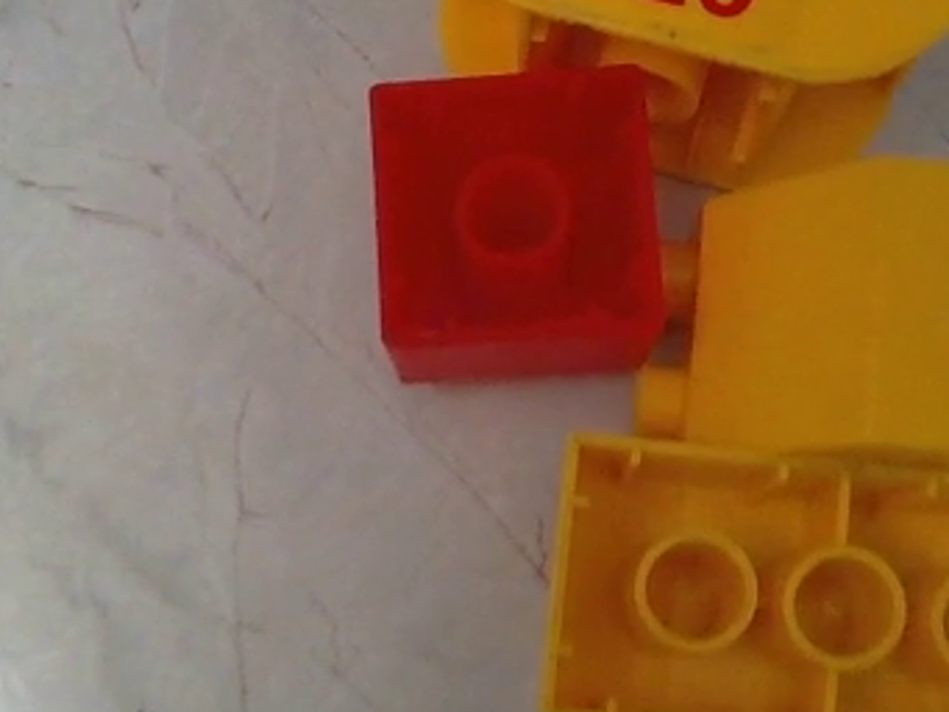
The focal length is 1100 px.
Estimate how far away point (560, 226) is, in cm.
12.2
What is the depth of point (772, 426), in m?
0.118
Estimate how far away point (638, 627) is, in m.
0.119
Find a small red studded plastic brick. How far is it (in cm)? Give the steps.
Position in the image: (516, 182)
Endpoints: (380, 236), (655, 215)
Size in the image = sqrt((655 - 380)**2 + (236 - 215)**2) = 276 px
Physical size ~ 3.1 cm
Distance = focal length * physical size / size in the image = 1100 * 3.1 / 276 = 12.4 cm
